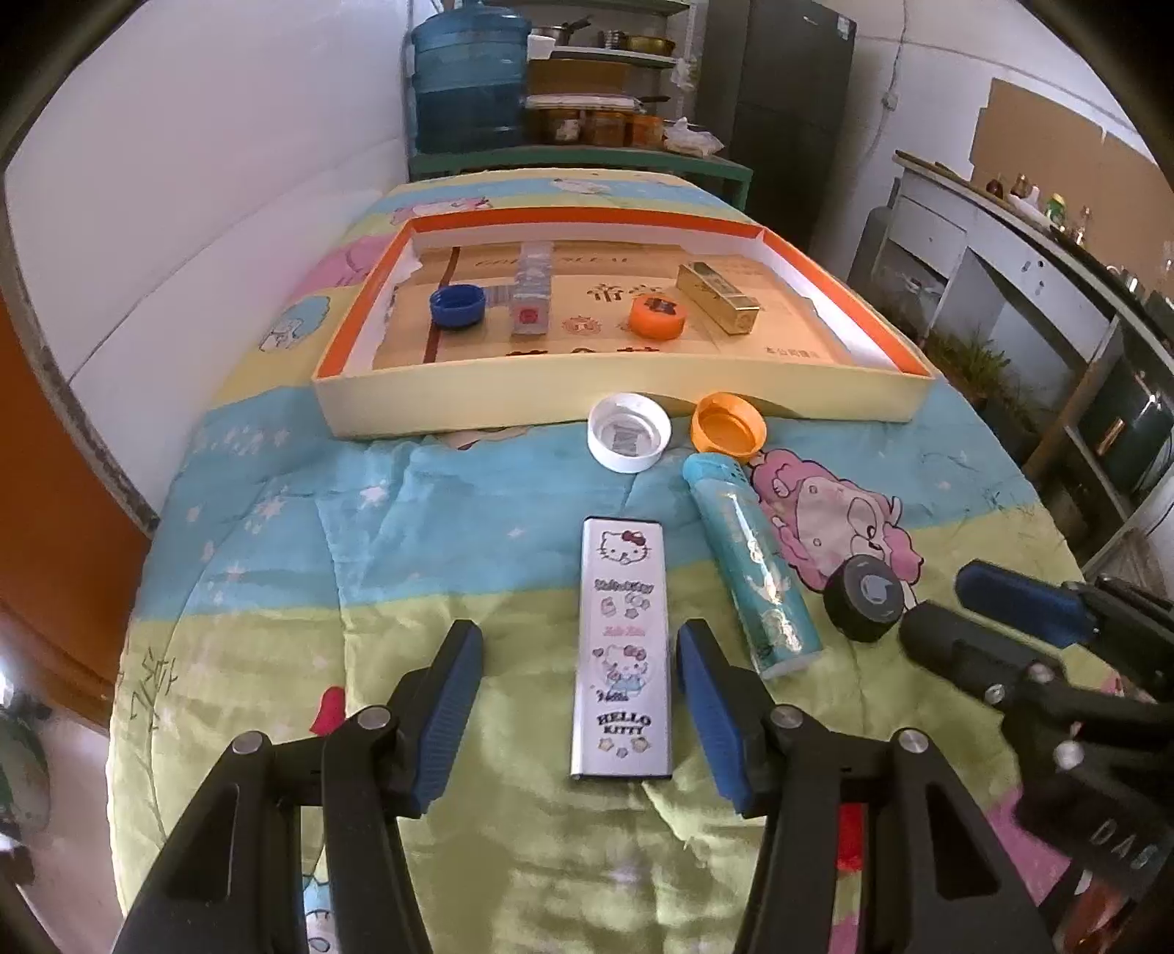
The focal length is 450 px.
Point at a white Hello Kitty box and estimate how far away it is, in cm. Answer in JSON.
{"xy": [621, 737], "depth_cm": 10.5}
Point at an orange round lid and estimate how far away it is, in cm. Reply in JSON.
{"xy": [658, 319], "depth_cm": 21.6}
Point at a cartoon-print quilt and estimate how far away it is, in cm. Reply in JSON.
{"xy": [312, 568], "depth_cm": 13.2}
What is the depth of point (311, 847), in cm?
7.9
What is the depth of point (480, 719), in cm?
10.9
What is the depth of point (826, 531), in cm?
15.5
